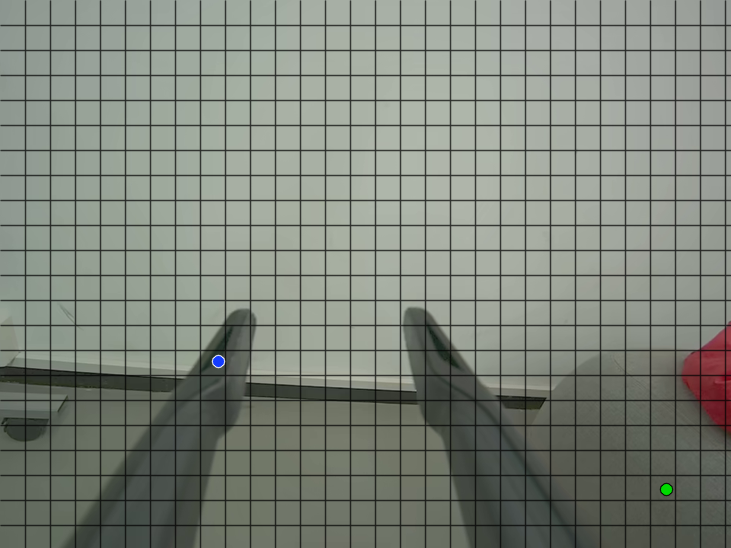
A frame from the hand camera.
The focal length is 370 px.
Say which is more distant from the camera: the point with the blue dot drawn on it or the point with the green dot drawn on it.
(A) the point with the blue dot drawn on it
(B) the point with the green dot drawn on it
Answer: B
